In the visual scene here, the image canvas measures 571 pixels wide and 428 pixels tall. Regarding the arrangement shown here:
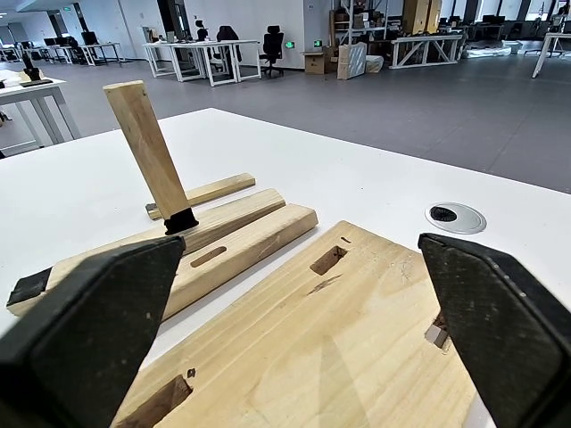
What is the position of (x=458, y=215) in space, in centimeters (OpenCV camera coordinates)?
(17.5, -1.3, 29.2)

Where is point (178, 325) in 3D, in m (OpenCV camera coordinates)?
(-0.086, 0.072, 0.201)

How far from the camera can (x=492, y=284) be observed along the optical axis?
6.3 cm

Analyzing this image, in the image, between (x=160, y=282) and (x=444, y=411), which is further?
(x=444, y=411)

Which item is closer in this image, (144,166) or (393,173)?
(144,166)

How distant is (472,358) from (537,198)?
1.116 ft

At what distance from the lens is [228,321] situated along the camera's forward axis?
0.571 ft

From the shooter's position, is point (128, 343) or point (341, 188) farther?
point (341, 188)

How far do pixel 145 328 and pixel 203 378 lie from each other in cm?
9.0

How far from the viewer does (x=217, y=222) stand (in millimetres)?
268

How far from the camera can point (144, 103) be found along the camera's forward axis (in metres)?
0.193

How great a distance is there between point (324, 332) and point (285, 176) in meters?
0.271

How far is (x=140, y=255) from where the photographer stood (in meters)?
0.073

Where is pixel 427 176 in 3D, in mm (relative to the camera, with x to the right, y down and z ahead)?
(179, -68, 366)

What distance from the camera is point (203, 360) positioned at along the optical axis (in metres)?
0.153

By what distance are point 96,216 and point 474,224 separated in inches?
16.93

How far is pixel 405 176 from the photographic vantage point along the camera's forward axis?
1.216ft

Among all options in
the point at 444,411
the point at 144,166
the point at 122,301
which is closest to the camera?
the point at 122,301

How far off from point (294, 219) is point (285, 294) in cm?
9.6

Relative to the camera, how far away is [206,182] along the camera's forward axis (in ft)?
1.294

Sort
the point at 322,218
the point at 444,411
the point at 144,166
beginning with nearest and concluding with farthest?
the point at 444,411, the point at 144,166, the point at 322,218

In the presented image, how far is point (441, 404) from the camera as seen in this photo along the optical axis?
0.420 feet

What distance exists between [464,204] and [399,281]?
0.587ft
